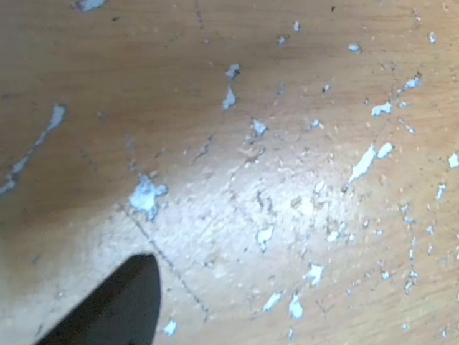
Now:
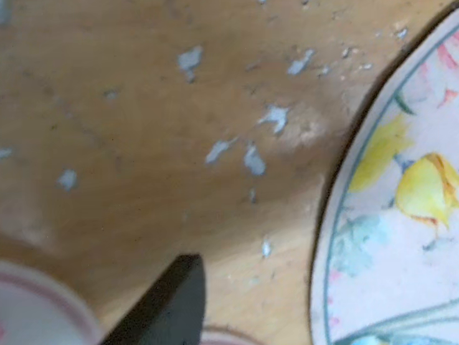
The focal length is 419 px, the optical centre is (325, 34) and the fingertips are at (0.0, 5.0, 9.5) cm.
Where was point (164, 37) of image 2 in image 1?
[250, 220]
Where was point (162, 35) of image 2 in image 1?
[249, 219]
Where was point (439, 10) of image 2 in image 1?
[430, 189]
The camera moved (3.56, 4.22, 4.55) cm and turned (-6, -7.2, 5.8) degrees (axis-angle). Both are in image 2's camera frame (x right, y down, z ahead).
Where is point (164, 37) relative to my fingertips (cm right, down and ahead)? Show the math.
Same point in image 1: (250, 220)
Lens distortion: small
With the camera's turn undone = (250, 220) rotated by (6, 7.2, -5.8) degrees = (321, 171)
Disparity in x = 321 − 164 = 157 px
Pixels from centre = 321 − 325 = -4 px
Depth = (focal length × move right − pixels from centre × move ahead) / disparity = (419 × 3.56 − (-4) × 4.55) / 157 = (1491.64 − (-18.2)) / 157 = 1509.84 / 157 = 9.6 cm
Right of the camera = (x − centre x) × depth / focal length = (164 − 325) × 9.6 / 419 = -3.7 cm
Down from the camera = (y − centre y) × depth / focal length = (37 − 34) × 9.6 / 419 = 0.1 cm
Offset = (right, down, depth) − fingertips = (-3.7, 0.1, 9.6) − (0.0, 5.0, 9.5) = (-3.7, -4.9, 0.1) cm
Between the fingers? no
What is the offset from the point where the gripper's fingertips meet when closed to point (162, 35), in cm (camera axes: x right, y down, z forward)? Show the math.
Same point in image 1: (249, 219)
Lens distortion: small
With the camera's turn undone = (249, 219) rotated by (6, 7.2, -5.8) degrees = (320, 171)
Disparity in x = 320 − 162 = 158 px
Pixels from centre = 320 − 325 = -5 px
Depth = (focal length × move right − pixels from centre × move ahead) / disparity = (419 × 3.56 − (-5) × 4.55) / 158 = (1491.64 − (-22.75)) / 158 = 1514.39 / 158 = 9.6 cm
Right of the camera = (x − centre x) × depth / focal length = (162 − 325) × 9.6 / 419 = -3.7 cm
Down from the camera = (y − centre y) × depth / focal length = (35 − 34) × 9.6 / 419 = 0.0 cm
Offset = (right, down, depth) − fingertips = (-3.7, 0.0, 9.6) − (0.0, 5.0, 9.5) = (-3.7, -5.0, 0.1) cm
Between the fingers? no
